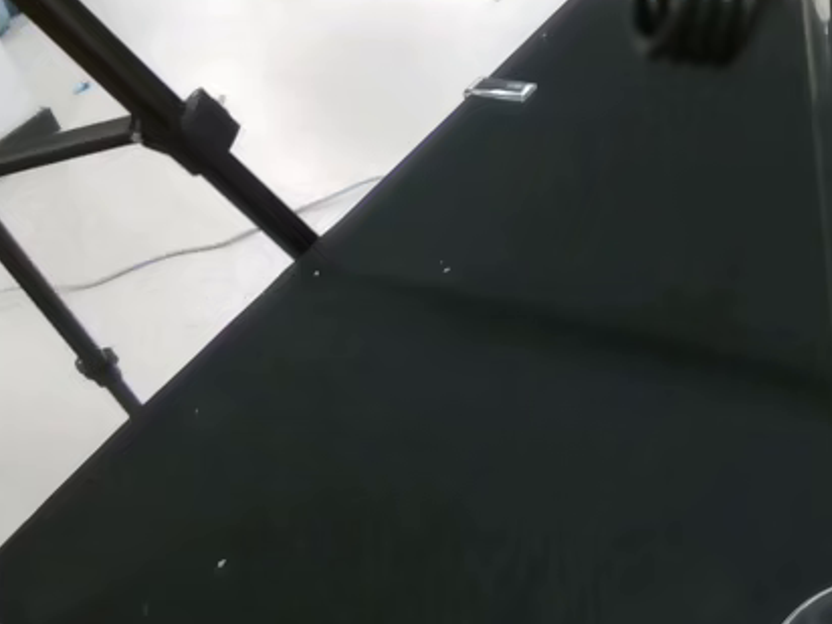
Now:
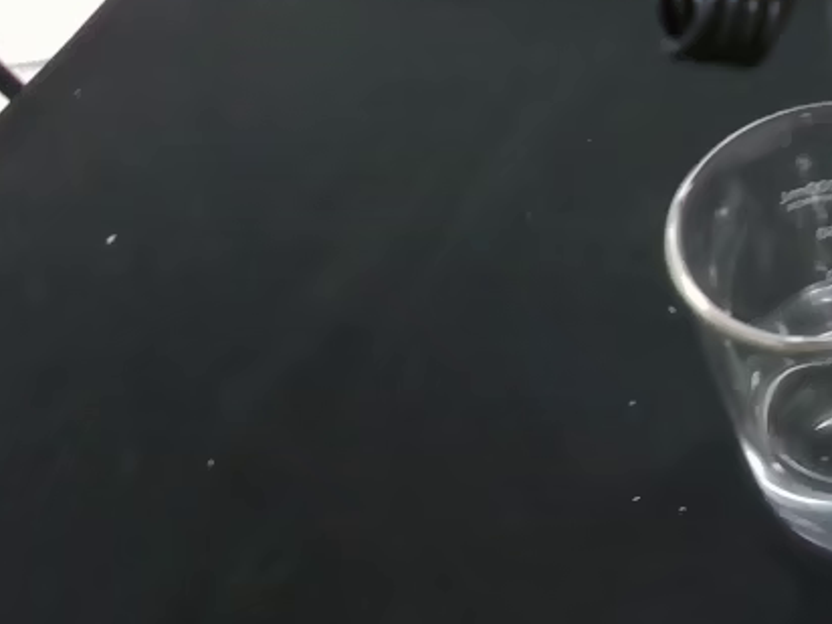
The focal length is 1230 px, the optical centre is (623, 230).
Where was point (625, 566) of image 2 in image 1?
out of view
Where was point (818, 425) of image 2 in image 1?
out of view
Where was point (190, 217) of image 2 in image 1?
[295, 549]
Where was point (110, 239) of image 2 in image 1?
[220, 562]
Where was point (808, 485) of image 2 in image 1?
out of view
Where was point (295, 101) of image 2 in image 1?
[396, 447]
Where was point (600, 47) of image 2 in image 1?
[671, 432]
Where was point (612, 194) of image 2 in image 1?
[678, 580]
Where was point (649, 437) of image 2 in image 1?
out of view
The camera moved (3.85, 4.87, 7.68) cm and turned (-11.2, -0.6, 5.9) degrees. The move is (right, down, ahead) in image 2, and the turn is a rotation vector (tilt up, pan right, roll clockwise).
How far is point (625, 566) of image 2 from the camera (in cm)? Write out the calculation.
Match in image 1: out of view, so can't triangulate
Estimated depth ≈ 32.4 cm
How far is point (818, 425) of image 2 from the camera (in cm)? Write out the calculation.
Match in image 1: out of view, so can't triangulate
Estimated depth ≈ 25.8 cm
